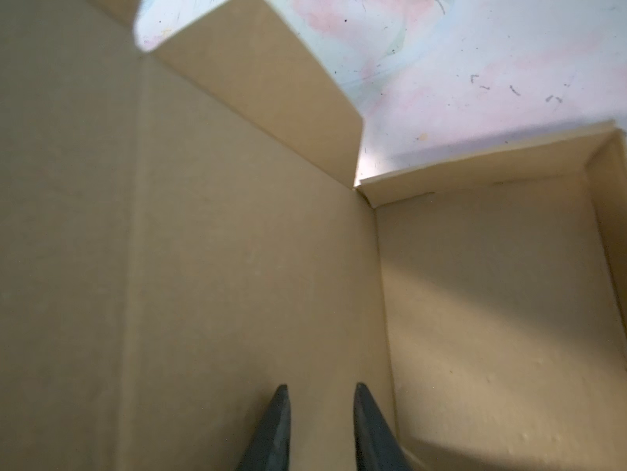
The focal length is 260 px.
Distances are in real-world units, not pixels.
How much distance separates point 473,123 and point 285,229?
183 millimetres

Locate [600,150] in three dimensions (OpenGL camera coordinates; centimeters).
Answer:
(16.1, 4.4, -14.7)

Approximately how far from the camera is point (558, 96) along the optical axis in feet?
0.62

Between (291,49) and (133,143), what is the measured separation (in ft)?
0.24

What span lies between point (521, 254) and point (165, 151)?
0.659 ft

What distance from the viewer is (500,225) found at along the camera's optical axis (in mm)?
177

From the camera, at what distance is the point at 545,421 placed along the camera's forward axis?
0.477 ft

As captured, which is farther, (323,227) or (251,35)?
(323,227)

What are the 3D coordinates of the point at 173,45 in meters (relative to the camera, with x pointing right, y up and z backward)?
(-0.040, 0.051, -0.079)

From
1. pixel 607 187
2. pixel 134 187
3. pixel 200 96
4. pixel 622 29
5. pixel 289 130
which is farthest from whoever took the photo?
pixel 622 29

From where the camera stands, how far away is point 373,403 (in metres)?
0.08

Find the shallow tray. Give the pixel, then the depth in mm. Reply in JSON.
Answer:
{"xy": [497, 293], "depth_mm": 169}

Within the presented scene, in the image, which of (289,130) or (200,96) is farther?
(289,130)

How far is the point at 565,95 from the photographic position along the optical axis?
186mm

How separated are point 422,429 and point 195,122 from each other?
0.21 meters

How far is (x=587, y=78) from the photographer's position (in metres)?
0.18

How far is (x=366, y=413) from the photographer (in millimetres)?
76

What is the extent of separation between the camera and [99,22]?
6.4 centimetres
